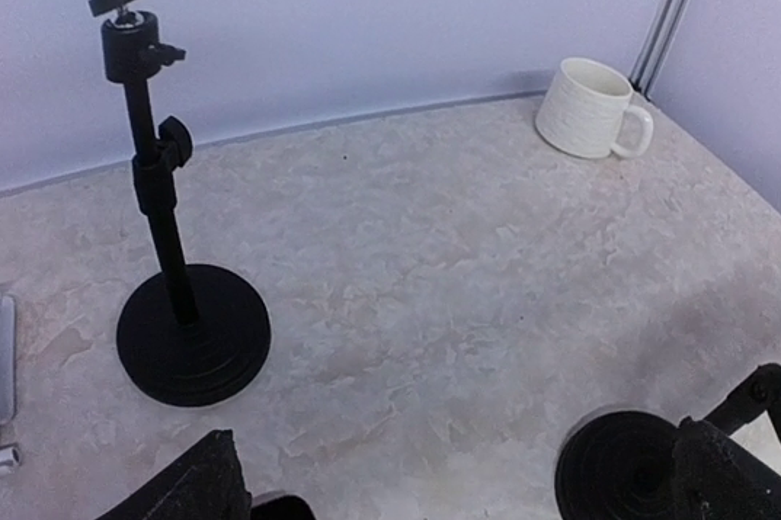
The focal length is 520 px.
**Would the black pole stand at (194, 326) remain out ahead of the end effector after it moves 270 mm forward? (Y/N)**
N

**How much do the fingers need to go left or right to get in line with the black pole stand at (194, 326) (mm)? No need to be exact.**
Something like 172 mm to the left.

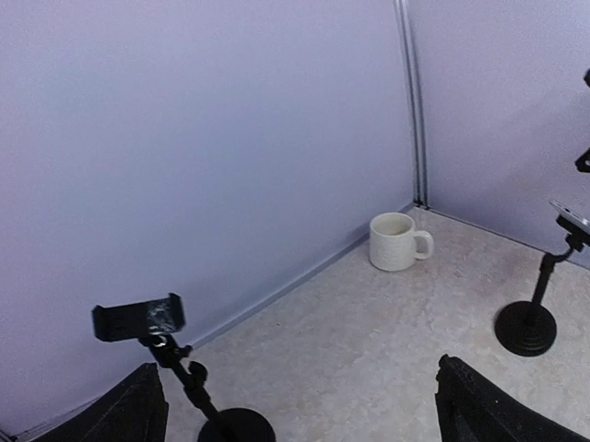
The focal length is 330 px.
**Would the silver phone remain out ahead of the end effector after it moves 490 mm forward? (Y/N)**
N

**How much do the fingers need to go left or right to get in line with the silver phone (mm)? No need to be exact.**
Something like 356 mm to the right.

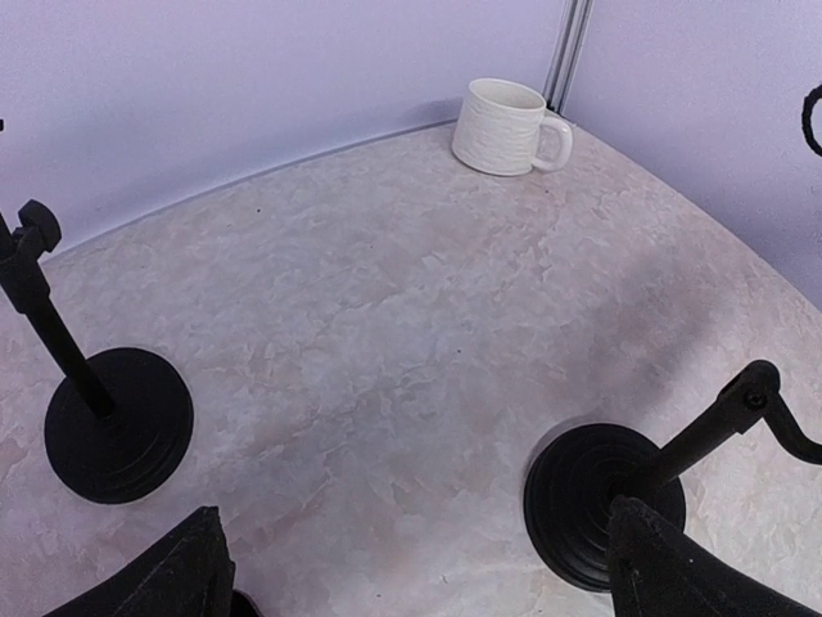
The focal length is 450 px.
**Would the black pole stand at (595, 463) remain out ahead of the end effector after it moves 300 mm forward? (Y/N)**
N

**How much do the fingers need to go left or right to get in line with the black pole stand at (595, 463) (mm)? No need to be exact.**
Something like 115 mm to the right.

